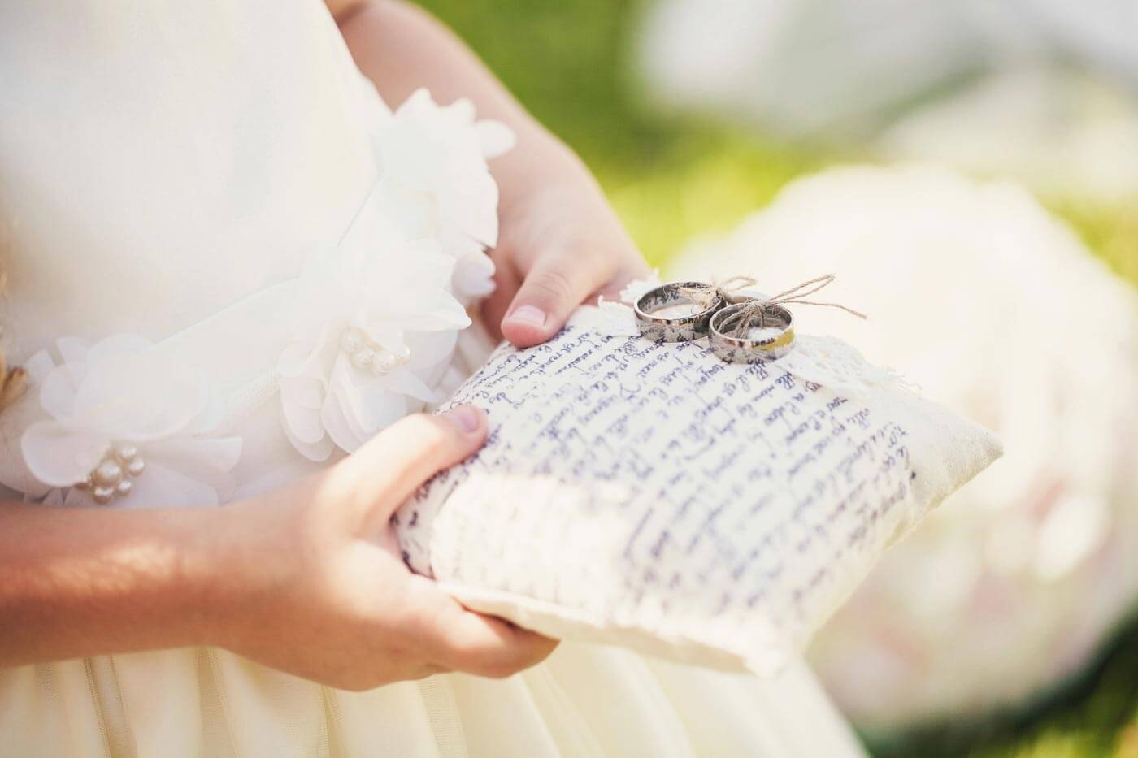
(1) How long is the silver wedding ring at pixel (754, 335)? A rough figure will do.
Solution: 2 cm
(2) Where along the depth axis is the silver wedding ring at pixel (754, 335), counting from the camera? A rough figure will do.
Solution: 38 cm
